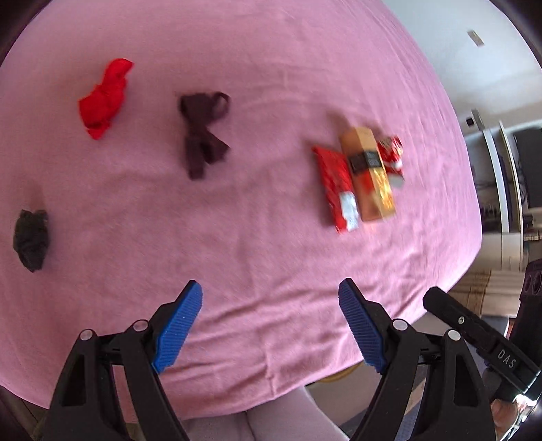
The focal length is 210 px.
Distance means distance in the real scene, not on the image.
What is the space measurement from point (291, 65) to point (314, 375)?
42.4 centimetres

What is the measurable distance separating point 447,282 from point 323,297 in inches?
15.44

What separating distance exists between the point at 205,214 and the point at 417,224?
344 mm

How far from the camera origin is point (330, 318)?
0.23 m

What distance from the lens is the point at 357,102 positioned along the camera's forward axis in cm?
28.9

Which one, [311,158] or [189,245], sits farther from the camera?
[311,158]

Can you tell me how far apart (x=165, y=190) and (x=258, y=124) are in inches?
5.02

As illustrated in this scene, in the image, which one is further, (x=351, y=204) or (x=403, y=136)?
(x=403, y=136)

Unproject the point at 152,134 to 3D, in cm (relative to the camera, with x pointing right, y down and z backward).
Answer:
(-12.8, -9.4, -19.0)

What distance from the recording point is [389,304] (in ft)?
0.88

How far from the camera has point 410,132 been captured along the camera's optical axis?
33.8cm

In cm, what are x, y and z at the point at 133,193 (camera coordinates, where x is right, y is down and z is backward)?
(-13.9, -2.9, -18.0)

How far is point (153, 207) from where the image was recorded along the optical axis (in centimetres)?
18.6

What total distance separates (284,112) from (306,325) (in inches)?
10.14

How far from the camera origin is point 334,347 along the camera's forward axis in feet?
0.73

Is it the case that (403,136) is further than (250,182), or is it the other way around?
(403,136)

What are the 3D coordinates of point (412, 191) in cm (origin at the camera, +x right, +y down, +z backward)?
(25.4, -5.4, -31.7)

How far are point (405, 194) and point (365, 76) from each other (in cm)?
23.9

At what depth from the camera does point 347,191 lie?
0.756 feet

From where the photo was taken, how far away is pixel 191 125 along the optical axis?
193mm

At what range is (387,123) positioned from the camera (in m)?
0.31
